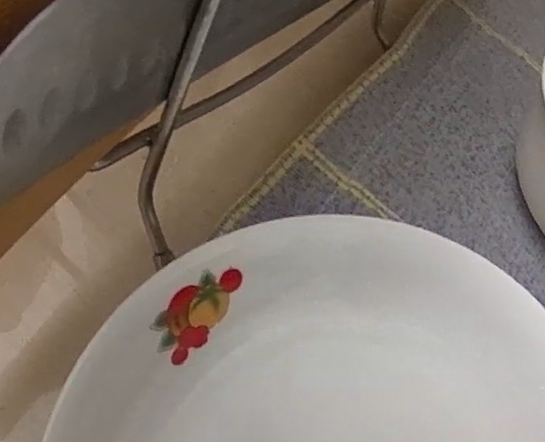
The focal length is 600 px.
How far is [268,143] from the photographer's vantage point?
22.6cm

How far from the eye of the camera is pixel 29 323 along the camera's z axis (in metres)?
0.18

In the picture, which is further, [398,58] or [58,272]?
[398,58]

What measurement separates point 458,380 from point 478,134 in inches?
4.86

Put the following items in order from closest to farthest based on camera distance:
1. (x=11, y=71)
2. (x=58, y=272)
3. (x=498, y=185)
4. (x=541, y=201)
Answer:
(x=11, y=71), (x=58, y=272), (x=541, y=201), (x=498, y=185)

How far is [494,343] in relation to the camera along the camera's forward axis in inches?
6.91

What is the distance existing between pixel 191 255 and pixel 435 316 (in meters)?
0.08

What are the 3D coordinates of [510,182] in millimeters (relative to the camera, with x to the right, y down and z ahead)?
(104, -20, 249)

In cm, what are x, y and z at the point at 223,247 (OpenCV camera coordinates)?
(-1.3, 0.7, 15.8)

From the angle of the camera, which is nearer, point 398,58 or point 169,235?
point 169,235

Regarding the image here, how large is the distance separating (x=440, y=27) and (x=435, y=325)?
0.17 m

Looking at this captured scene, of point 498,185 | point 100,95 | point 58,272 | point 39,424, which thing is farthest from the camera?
point 498,185

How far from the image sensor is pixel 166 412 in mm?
151

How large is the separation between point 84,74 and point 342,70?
154 millimetres

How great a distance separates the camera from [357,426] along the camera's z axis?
17.0 centimetres

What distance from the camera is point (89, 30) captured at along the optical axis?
11.4 centimetres

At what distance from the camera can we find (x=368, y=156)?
0.23 meters

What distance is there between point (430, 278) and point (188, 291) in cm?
7.3

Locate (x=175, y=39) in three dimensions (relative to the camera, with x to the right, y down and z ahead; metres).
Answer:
(-0.022, -0.046, 0.143)

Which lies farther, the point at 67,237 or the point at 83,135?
the point at 67,237

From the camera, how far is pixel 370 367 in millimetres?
177

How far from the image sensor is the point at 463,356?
17.9cm

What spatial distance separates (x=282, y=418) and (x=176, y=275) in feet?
0.17
